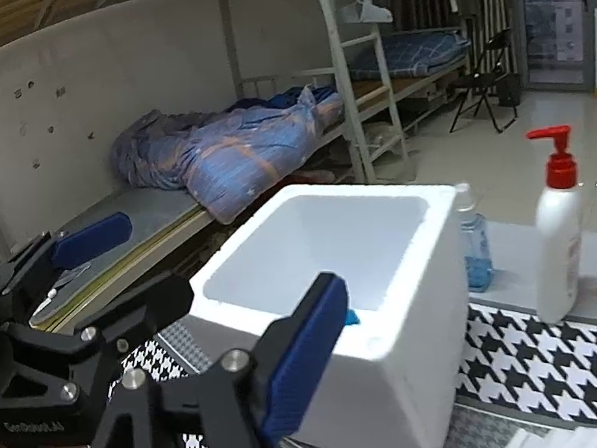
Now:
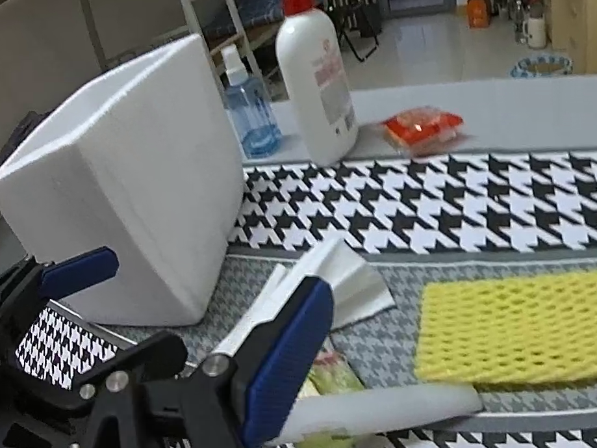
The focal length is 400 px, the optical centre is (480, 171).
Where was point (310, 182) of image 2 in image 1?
[535, 337]
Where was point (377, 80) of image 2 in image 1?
[511, 152]
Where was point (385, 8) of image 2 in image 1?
[525, 79]
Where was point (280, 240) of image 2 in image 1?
[514, 400]
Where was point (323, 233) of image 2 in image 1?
[559, 400]
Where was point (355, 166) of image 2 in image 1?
[579, 328]
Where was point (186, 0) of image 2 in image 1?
[337, 44]
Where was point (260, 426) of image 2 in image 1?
on the gripper
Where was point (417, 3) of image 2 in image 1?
[556, 78]
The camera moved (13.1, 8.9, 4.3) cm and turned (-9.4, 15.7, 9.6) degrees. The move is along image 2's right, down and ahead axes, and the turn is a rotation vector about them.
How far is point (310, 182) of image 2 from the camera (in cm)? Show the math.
Match in image 1: (535, 337)
Lens distortion: too large to triangulate
Depth by eye ≈ 35.2 cm
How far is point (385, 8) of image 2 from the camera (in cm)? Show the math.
Match in image 1: (525, 79)
Lens distortion: too large to triangulate
Depth by eye ≈ 369.2 cm
